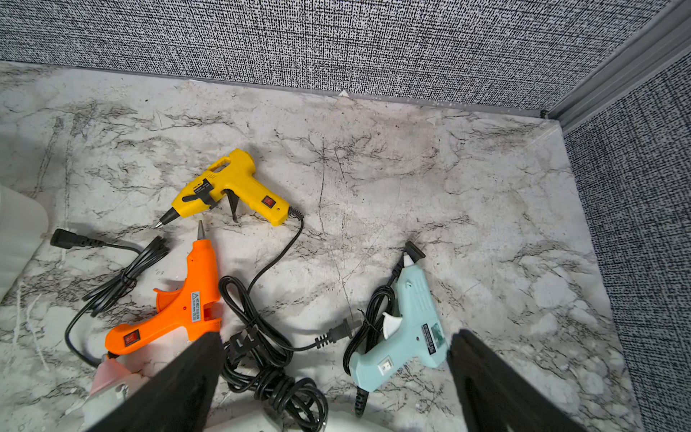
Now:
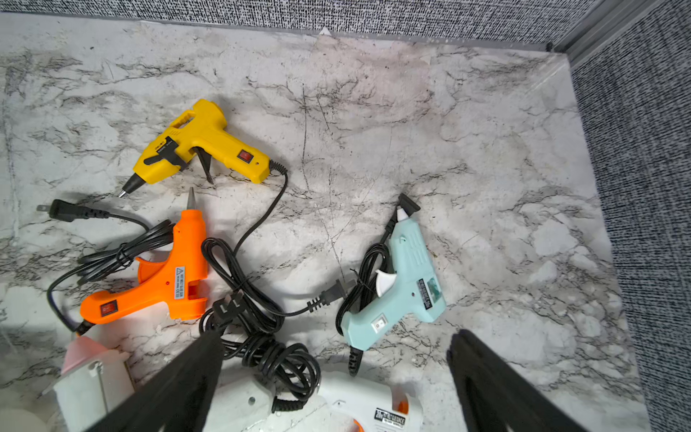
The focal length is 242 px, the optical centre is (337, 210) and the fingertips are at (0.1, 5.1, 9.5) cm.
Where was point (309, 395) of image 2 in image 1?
[316, 430]
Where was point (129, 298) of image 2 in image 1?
[150, 326]
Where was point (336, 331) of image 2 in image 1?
[343, 370]
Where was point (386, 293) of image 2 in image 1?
[392, 336]
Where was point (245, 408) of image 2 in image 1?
out of view
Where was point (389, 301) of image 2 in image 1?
[395, 344]
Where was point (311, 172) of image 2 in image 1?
[327, 216]
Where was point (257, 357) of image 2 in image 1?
[268, 391]
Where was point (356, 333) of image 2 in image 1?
[363, 374]
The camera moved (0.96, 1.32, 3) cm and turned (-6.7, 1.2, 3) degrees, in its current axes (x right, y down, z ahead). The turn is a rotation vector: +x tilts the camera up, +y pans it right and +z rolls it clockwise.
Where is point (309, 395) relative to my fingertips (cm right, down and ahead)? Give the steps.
Match in image 1: (316, 430)
Lens distortion: small, but non-square pixels can throw off triangulation
Depth ≈ 21.3 cm
Right of the camera ≈ -2.4 cm
Down from the camera ≈ 15.2 cm
Offset = (right, down, depth) - fingertips = (-2.4, 15.2, 21.3) - (0.1, 5.1, 9.5) = (-2.5, 10.1, 11.8) cm
Is that point where the fingertips would close? no
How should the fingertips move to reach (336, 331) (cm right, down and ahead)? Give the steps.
Match in image 1: (343, 370)
Lens distortion: small
With the camera's turn undone = (343, 370) rotated by (6.7, -1.2, -3) degrees = (345, 332)
Shift in x = 345 - 336 = 9 px, too small to triangulate
Depth ≈ 25.9 cm
Right of the camera ≈ -0.1 cm
Down from the camera ≈ 12.1 cm
Offset = (right, down, depth) - fingertips = (-0.1, 12.1, 25.9) - (0.1, 5.1, 9.5) = (-0.2, 7.0, 16.4) cm
Is that point where the fingertips would close? no
